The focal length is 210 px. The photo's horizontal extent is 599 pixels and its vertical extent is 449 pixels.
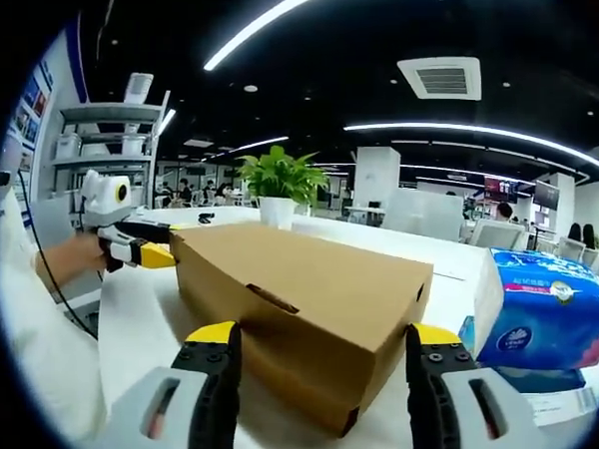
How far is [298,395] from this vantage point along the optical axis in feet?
0.337

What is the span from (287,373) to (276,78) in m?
3.386

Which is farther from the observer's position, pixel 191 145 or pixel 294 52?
pixel 191 145

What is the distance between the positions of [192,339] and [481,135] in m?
5.063

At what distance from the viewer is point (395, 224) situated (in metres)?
1.106

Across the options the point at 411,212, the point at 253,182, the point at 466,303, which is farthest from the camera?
the point at 411,212

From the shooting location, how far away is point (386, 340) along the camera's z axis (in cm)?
7.3

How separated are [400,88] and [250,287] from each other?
10.731 feet

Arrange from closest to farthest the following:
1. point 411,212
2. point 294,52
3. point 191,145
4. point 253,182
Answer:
point 253,182
point 411,212
point 294,52
point 191,145

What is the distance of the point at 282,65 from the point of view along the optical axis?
88.64 inches

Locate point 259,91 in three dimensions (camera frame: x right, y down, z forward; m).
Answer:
(-0.720, -2.237, 2.975)

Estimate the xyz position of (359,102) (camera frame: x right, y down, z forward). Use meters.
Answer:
(0.966, -2.061, 2.982)

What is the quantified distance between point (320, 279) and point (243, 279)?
4.9 cm

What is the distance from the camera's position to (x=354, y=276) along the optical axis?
131mm

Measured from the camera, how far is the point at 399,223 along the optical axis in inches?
43.03

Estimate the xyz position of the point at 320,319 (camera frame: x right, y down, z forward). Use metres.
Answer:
(0.009, 0.043, 0.087)

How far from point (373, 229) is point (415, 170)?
5122mm

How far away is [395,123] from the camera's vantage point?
11.091ft

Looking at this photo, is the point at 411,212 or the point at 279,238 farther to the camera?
the point at 411,212

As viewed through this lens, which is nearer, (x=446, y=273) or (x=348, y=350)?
(x=348, y=350)

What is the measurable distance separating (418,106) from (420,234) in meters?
2.835

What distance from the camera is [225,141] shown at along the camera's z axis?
520.2cm

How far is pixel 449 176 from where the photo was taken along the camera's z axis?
452.3 centimetres
